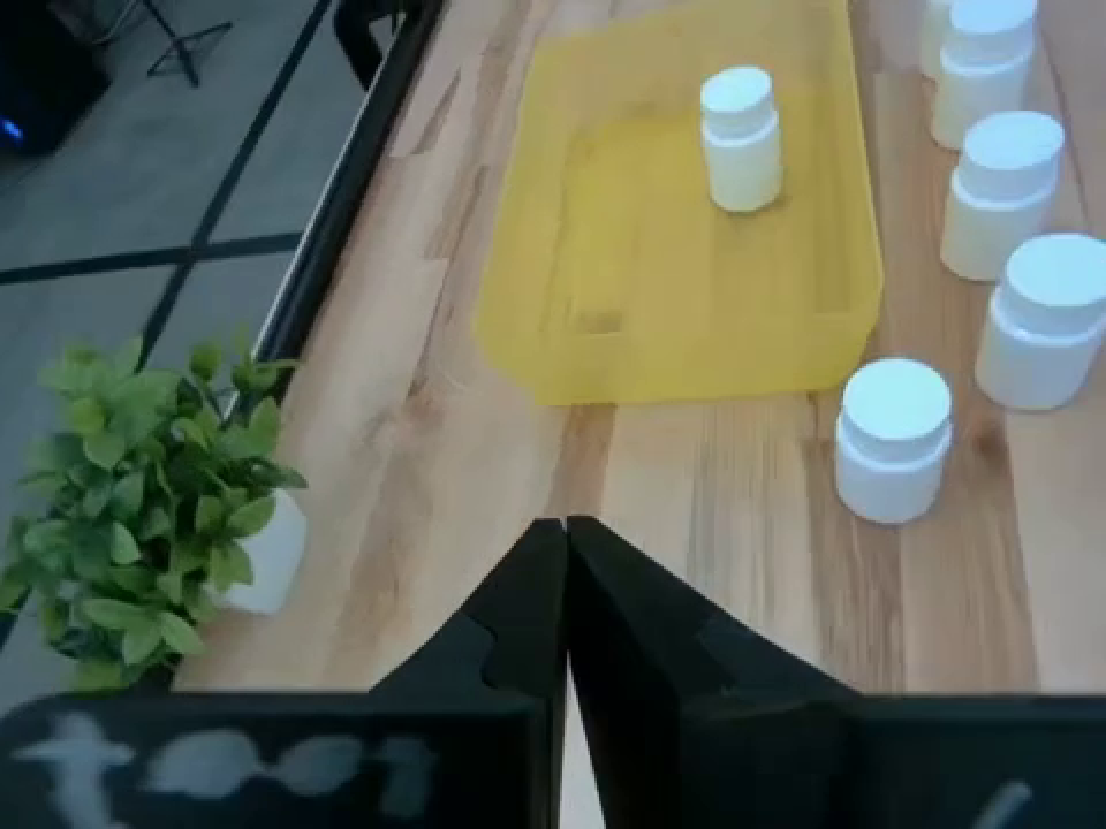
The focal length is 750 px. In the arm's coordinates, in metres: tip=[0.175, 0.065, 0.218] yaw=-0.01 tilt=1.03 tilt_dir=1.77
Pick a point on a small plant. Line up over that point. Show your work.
Small plant: pixel (153, 482)
Going straight down, the gripper lands at: (735, 810)
Error right in the image ≈ -0.216 m
Error up in the image ≈ 0.127 m
Image right, in the arm's axes = (cos(yaw), sin(yaw)) = (cos(-0.01), sin(-0.01)) = (1.000, -0.010)
Image up, in the arm's axes = (-sin(yaw), cos(yaw)) = (0.010, 1.000)
Move = error right × image right + error up × image up = -0.216 × (1.000, -0.010) + 0.127 × (0.010, 1.000) = (-0.215, 0.129) m
Target = tip + move = (0.175, 0.065) + (-0.215, 0.129) = (-0.040, 0.194) m
Distance to move = √((-0.215)² + 0.129²) = 0.251 m
Lined up before the move (within 0.02 m)? 0.251 ≥ 0.02, so no
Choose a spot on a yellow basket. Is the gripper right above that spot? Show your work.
Yellow basket: pixel (660, 298)
Going straight down, the gripper lands at: (735, 810)
Error right in the image ≈ 0.008 m (as if seen from straight overhead; perspective puts the point's pixel left of the landing spot)
Error up in the image ≈ 0.260 m
Image right, in the arm's axes = (cos(yaw), sin(yaw)) = (cos(-0.01), sin(-0.01)) = (1.000, -0.010)
Image up, in the arm's axes = (-sin(yaw), cos(yaw)) = (0.010, 1.000)
Move = error right × image right + error up × image up = 0.008 × (1.000, -0.010) + 0.260 × (0.010, 1.000) = (0.011, 0.260) m
Target = tip + move = (0.175, 0.065) + (0.011, 0.260) = (0.186, 0.325) m
Distance to move = √(0.011² + 0.260²) = 0.260 m
Lined up (within 0.02 m)? 0.260 ≥ 0.02, so no
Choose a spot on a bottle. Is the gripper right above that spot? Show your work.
Bottle: pixel (1054, 300)
Going straight down, the gripper lands at: (735, 810)
Error right in the image ≈ 0.150 m
Error up in the image ≈ 0.146 m
Image right, in the arm's axes = (cos(yaw), sin(yaw)) = (cos(-0.01), sin(-0.01)) = (1.000, -0.010)
Image up, in the arm's axes = (-sin(yaw), cos(yaw)) = (0.010, 1.000)
Move = error right × image right + error up × image up = 0.150 × (1.000, -0.010) + 0.146 × (0.010, 1.000) = (0.151, 0.144) m
Target = tip + move = (0.175, 0.065) + (0.151, 0.144) = (0.326, 0.209) m
Distance to move = √(0.151² + 0.144²) = 0.209 m
Lined up (within 0.02 m)? 0.209 ≥ 0.02, so no
